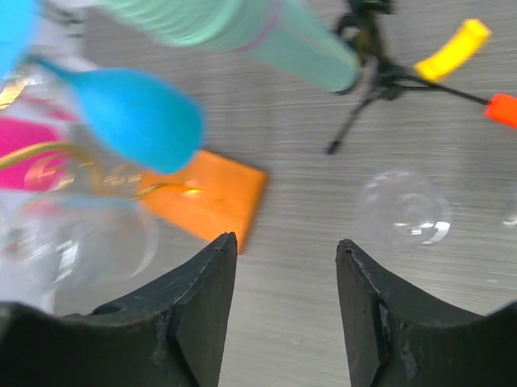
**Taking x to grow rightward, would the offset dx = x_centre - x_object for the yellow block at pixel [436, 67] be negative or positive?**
Negative.

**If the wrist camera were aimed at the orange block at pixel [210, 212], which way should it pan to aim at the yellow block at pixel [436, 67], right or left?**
Right.

